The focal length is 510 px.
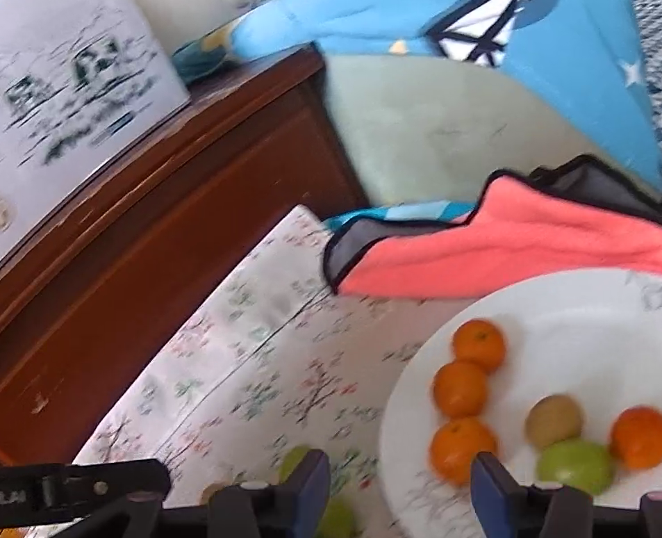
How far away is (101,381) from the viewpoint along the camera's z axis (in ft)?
1.32

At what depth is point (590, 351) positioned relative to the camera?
26.3 cm

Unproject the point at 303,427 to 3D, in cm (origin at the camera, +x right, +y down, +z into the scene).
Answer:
(-1.9, 10.1, 32.2)

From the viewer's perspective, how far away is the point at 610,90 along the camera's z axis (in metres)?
0.31

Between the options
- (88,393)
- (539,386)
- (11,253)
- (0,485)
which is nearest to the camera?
(0,485)

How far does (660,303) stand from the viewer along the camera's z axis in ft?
0.83

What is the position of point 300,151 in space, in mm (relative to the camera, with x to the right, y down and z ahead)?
(-32, -118, 515)

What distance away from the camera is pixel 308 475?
105 millimetres

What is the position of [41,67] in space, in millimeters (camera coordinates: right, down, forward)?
(-257, -183, 380)

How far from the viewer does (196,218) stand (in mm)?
450

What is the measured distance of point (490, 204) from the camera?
38.0 centimetres

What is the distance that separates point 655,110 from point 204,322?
0.42 metres

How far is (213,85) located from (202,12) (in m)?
0.33

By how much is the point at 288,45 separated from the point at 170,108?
0.454ft

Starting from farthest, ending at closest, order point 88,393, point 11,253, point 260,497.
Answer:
point 88,393, point 11,253, point 260,497

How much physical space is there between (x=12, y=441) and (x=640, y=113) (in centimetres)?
54.9

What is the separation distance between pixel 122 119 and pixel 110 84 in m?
0.04

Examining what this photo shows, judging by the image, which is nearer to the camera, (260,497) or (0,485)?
(260,497)

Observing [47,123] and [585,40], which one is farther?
[47,123]

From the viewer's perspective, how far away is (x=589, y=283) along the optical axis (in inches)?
11.50

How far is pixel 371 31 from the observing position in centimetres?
42.1

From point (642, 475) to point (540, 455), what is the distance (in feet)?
0.18

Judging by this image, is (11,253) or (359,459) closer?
(359,459)
